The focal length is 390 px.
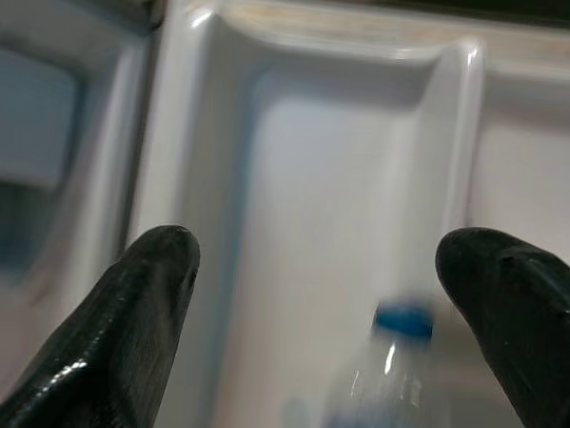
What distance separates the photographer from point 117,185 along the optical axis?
11.43 inches

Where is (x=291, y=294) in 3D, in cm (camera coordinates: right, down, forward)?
(0.4, 4.8, 23.1)

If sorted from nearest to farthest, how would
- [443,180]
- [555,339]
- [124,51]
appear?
[555,339]
[443,180]
[124,51]

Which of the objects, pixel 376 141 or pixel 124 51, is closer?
pixel 376 141

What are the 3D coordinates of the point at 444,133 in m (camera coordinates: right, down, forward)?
(0.083, -0.042, 0.199)

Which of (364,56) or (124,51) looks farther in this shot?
(124,51)

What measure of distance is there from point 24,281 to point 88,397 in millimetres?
422

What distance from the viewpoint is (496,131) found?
0.708ft

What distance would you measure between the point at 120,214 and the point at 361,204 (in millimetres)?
177

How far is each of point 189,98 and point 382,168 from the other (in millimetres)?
117

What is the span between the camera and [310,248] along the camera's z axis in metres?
0.23

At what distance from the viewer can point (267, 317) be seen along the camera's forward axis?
232 mm

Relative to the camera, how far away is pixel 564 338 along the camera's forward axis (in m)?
0.06

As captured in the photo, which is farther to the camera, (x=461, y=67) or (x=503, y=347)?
(x=461, y=67)

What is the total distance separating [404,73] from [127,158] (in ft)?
0.67

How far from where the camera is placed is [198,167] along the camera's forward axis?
0.22 metres

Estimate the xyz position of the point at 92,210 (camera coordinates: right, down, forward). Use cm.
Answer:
(-14.9, -0.3, 29.9)

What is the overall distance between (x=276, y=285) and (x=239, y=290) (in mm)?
23

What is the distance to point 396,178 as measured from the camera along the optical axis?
222 mm

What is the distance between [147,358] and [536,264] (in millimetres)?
73

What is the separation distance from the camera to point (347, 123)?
0.754 ft

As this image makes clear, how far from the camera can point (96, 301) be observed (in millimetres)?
64

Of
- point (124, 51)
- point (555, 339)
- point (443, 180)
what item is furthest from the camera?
point (124, 51)
